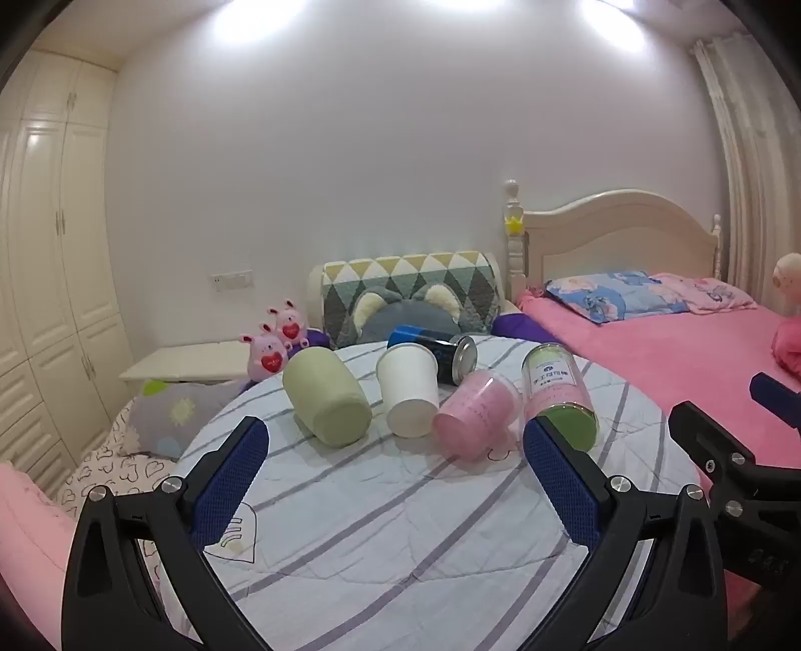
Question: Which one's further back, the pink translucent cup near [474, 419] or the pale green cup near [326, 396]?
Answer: pale green cup

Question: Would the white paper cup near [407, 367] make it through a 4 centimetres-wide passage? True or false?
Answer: False.

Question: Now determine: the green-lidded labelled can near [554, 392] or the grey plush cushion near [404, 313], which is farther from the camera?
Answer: grey plush cushion

